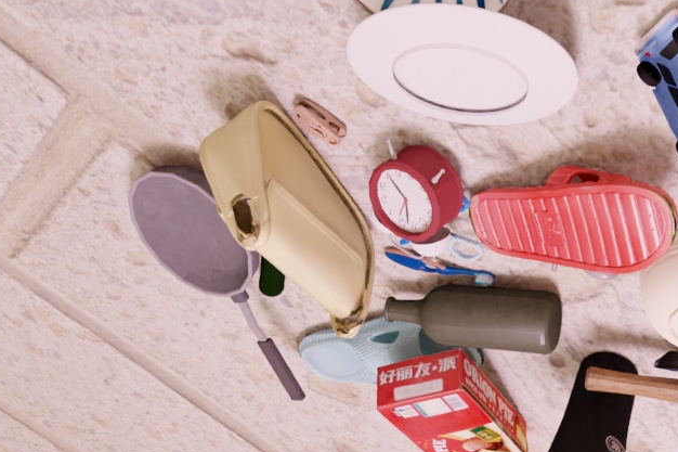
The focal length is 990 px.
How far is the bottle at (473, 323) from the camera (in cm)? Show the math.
Edge pixels: (384, 310), (561, 323)
Physical size parallel to the image plane ≈ 20.7 cm
Size in the image = sqrt((561 - 384)^2 + (323 - 310)^2) = 177 px
Depth = focal length * physical size / size in the image = 990 * 20.7 / 177 = 115.8 cm
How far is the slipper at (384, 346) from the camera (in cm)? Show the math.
Edge pixels: (318, 376), (450, 347)
Physical size parallel to the image plane ≈ 17.3 cm
Size in the image = sqrt((450 - 318)^2 + (376 - 347)^2) = 135 px
Depth = focal length * physical size / size in the image = 990 * 17.3 / 135 = 126.9 cm
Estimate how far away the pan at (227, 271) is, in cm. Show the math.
Edge pixels: (150, 170), (303, 399)
Physical size parallel to the image plane ≈ 34.1 cm
Size in the image = sqrt((303 - 150)^2 + (399 - 170)^2) = 275 px
Depth = focal length * physical size / size in the image = 990 * 34.1 / 275 = 122.8 cm
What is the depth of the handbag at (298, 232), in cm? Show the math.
Edge pixels: (218, 127), (364, 322)
Physical size parallel to the image plane ≈ 26.0 cm
Size in the image = sqrt((364 - 218)^2 + (322 - 127)^2) = 244 px
Depth = focal length * physical size / size in the image = 990 * 26.0 / 244 = 105.5 cm
